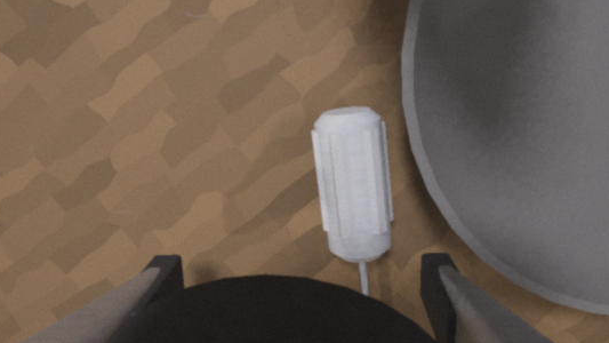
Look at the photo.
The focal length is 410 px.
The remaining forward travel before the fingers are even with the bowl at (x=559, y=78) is 1 inch.
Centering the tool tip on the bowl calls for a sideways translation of 3 inches right.
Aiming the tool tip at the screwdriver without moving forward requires 1 inch right and 1 inch up.
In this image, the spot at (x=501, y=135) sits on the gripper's right.
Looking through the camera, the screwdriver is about 5 inches away.
